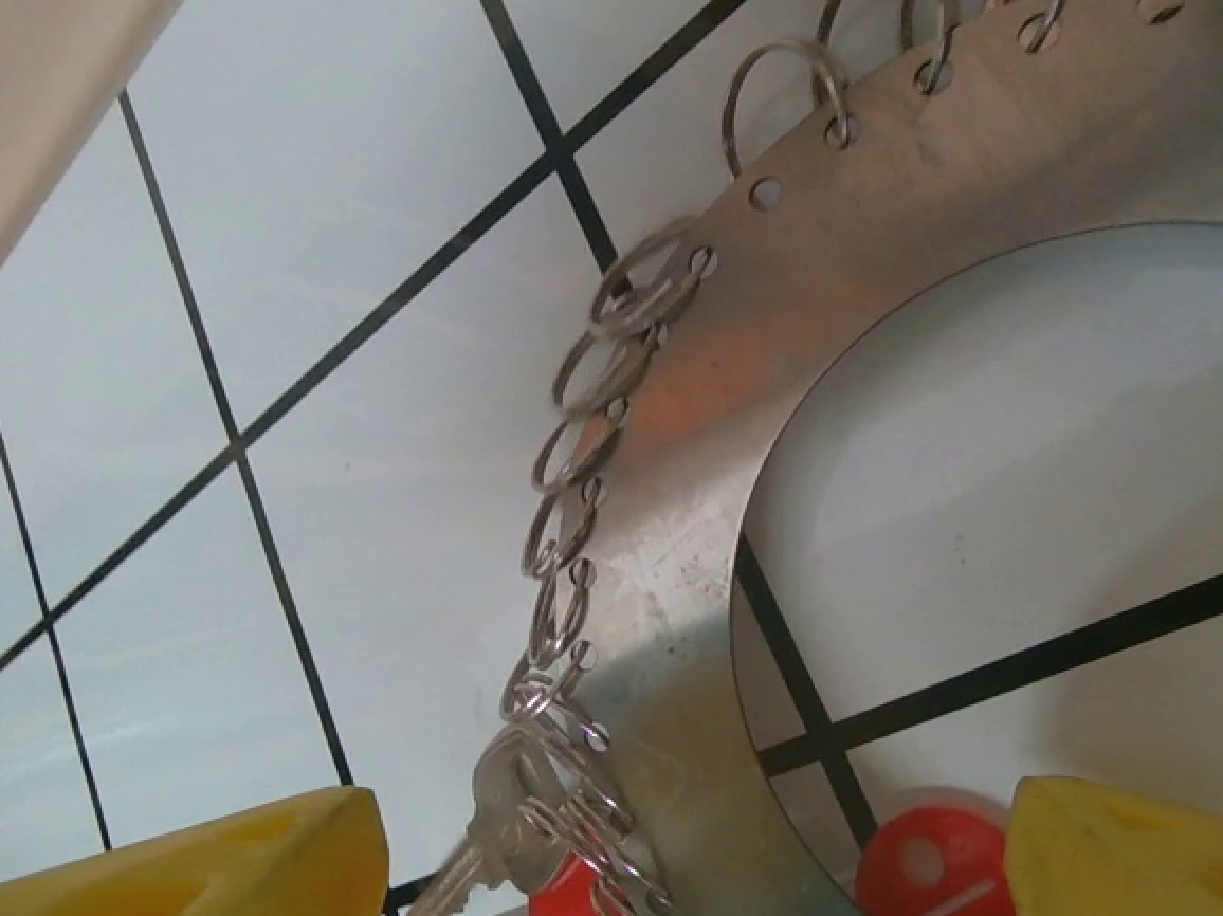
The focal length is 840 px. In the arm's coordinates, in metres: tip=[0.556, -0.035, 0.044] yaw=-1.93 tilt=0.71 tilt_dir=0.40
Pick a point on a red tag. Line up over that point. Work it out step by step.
Red tag: pixel (927, 878)
Spot straight below the gripper: (765, 782)
Offset right in the image ~ 0.018 m
Offset up in the image ~ -0.013 m
Image right, in the arm's axes = (cos(yaw), sin(yaw)) = (cos(-1.93), sin(-1.93)) = (-0.352, -0.936)
Image up, in the arm's axes = (-sin(yaw), cos(yaw)) = (0.936, -0.352)
Move = offset right * image right + offset up * image up = 0.018 * (-0.352, -0.936) + (-0.013) * (0.936, -0.352) = (-0.019, -0.012) m
Goal = tip + move = (0.556, -0.035) + (-0.019, -0.012) = (0.537, -0.047) m
Length of the move = sqrt((-0.019)**2 + (-0.012)**2) = 0.022 m
Lined up already (within 0.02 m)? 0.022 >= 0.02, so no
